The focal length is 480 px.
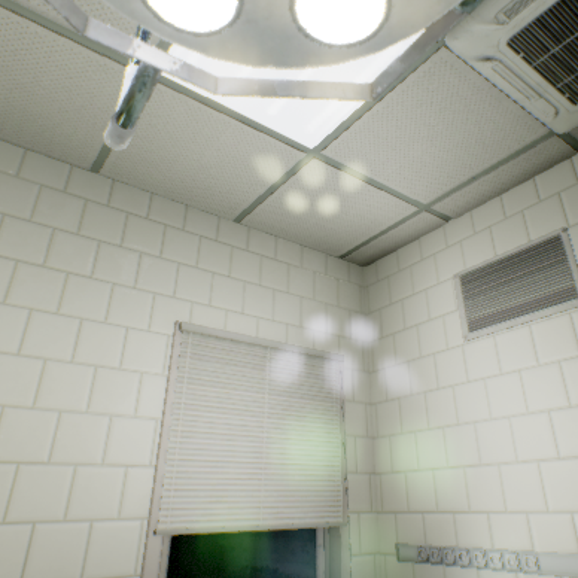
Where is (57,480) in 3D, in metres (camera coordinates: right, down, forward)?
(-1.11, 0.92, 2.48)

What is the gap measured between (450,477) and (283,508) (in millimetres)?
1063

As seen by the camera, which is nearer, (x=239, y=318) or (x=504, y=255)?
(x=504, y=255)

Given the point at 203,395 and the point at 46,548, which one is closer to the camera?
the point at 46,548

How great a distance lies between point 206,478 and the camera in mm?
2841

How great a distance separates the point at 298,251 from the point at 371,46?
10.4ft

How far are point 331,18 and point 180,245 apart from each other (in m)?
2.75

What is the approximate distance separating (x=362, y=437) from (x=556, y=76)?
2.69 m

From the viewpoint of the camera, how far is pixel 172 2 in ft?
2.11

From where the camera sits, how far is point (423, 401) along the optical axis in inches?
131

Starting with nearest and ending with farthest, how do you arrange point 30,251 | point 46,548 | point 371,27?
1. point 371,27
2. point 46,548
3. point 30,251

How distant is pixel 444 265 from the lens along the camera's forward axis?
11.3 feet

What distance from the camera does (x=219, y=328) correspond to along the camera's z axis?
10.6 feet

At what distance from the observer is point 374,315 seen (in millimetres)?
3979

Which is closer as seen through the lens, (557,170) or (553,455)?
(553,455)

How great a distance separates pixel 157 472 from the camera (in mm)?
2722

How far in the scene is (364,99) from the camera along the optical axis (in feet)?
2.62

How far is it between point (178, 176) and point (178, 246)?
0.47 meters

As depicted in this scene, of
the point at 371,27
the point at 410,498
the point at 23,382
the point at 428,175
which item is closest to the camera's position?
the point at 371,27

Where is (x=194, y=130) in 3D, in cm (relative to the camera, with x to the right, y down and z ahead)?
(-52, -90, 268)

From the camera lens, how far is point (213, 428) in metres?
2.96

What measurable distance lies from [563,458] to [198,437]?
201 cm

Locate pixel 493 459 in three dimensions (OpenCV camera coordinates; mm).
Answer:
(1219, 1001, 2804)
